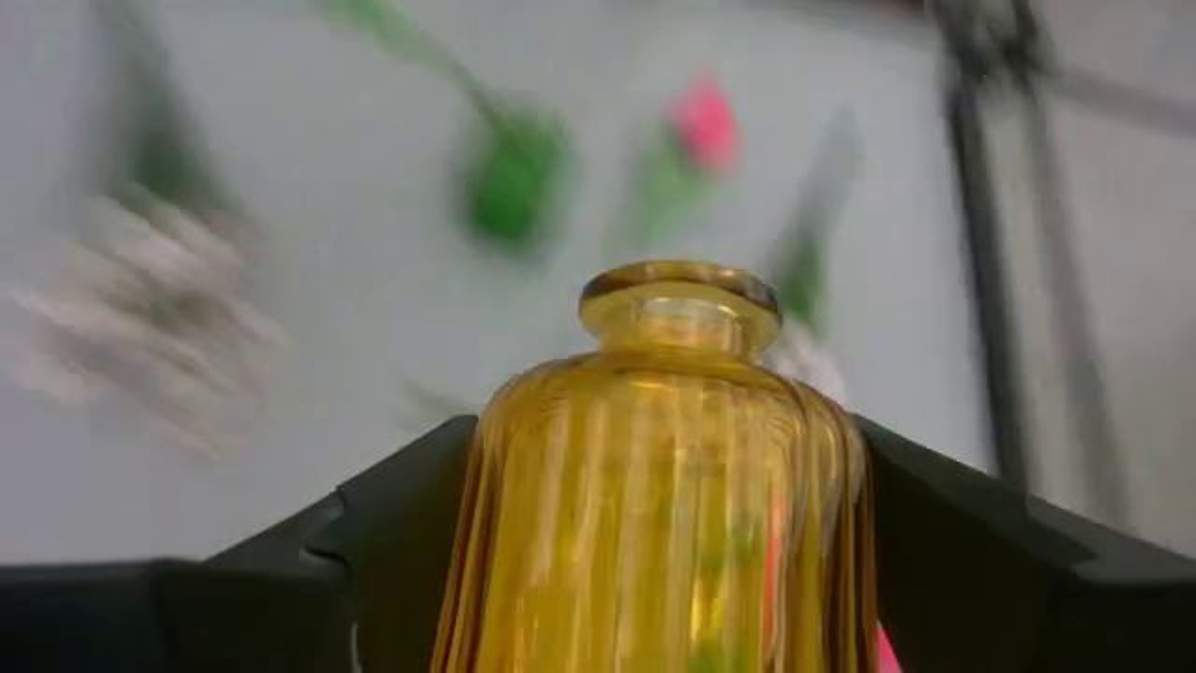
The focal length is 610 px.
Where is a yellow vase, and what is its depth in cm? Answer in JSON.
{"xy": [662, 535], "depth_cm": 6.8}
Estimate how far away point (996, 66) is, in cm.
51.0
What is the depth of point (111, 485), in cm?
29.0
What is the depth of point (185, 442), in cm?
30.3
